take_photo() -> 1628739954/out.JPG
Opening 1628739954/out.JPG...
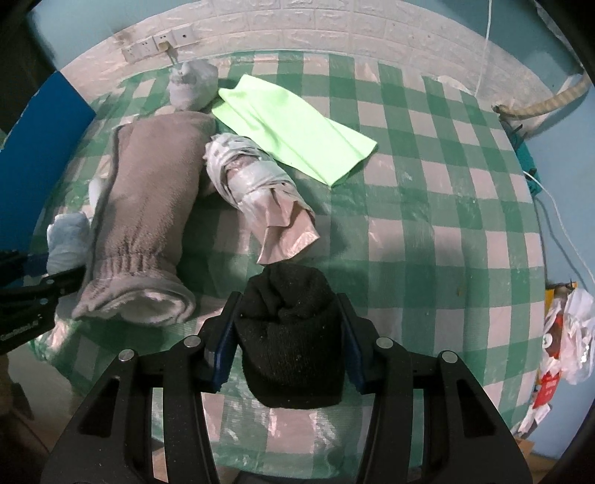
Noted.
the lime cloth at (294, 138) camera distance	18.7cm.
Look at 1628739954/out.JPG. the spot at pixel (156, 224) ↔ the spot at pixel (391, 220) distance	16.5cm.
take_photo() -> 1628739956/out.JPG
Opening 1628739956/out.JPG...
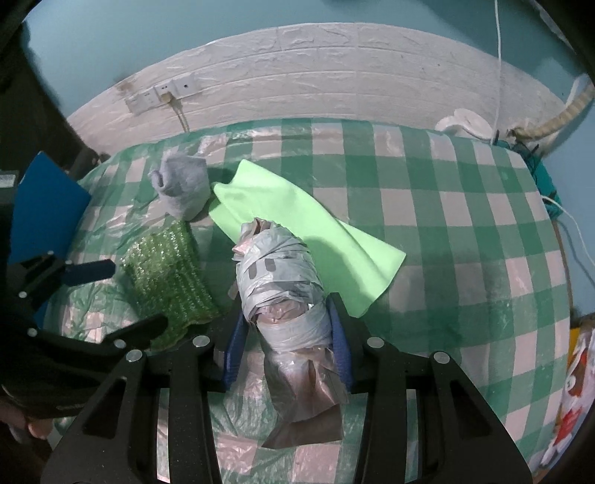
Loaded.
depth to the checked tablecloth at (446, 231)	16.2cm.
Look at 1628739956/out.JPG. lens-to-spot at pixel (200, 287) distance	17.0cm.
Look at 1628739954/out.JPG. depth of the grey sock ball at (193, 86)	17.9cm.
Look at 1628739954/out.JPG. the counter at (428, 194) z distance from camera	17.3cm.
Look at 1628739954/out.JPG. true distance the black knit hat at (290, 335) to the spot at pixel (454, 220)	17.3cm.
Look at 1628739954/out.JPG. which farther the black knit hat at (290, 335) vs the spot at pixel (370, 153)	The spot at pixel (370, 153).
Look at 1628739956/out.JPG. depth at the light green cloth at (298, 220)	17.6cm.
